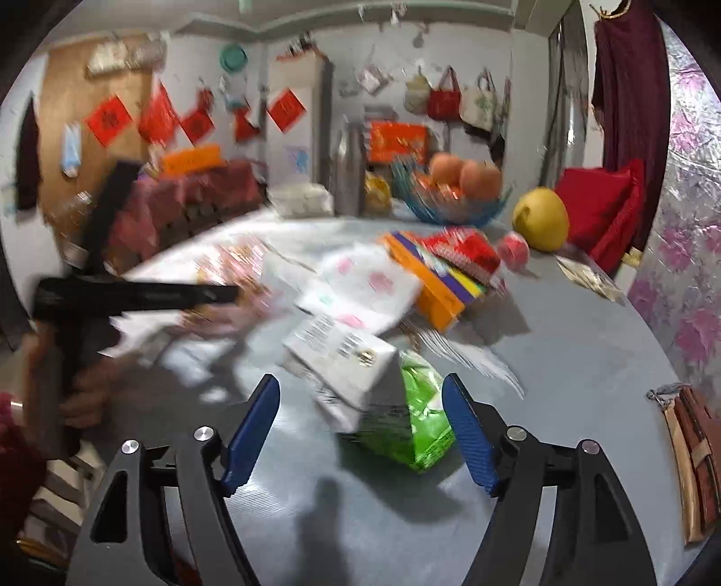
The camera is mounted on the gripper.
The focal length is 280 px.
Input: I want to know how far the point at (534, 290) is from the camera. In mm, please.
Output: 327 mm.
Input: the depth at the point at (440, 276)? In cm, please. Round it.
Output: 23 cm.
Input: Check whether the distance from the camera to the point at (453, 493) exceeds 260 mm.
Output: No.
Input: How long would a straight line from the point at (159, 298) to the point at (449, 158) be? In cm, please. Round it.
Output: 54 cm.
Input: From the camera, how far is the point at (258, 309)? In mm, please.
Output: 259 mm.
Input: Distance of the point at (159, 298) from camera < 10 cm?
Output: No.
